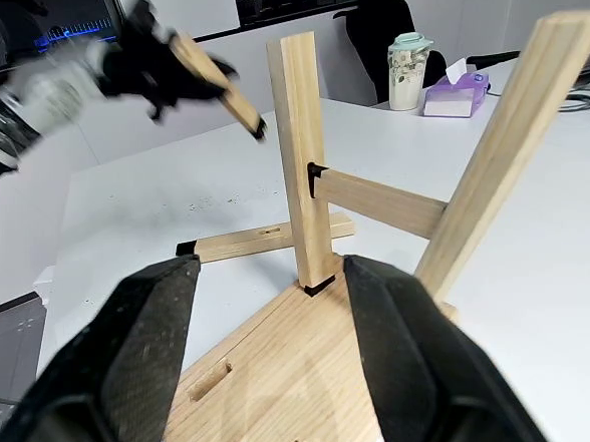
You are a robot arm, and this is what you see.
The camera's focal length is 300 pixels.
- Tell me how far into the scene the spot at [423, 128] sits, measured from the camera. In millimetres, please.
= 650
- Tell me how far into the scene the spot at [563, 359] sits, measured from the camera. In millimetres, please.
= 229
- Tell me how far into the scene the spot at [341, 401] sits, measured from the camera. In millimetres, please.
= 208
- Tell me how far into the scene the spot at [87, 61] sits, measured from the camera. In millimetres, please.
= 322
